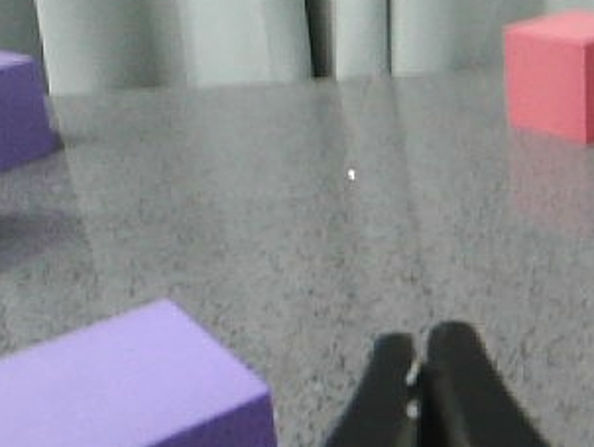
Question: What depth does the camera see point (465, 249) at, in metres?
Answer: 0.416 metres

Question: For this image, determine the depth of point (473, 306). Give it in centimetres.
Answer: 37.1 centimetres

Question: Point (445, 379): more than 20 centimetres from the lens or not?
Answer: no

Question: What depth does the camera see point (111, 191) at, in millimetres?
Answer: 534 millimetres

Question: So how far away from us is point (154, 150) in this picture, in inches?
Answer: 23.2 inches

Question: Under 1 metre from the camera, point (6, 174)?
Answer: yes

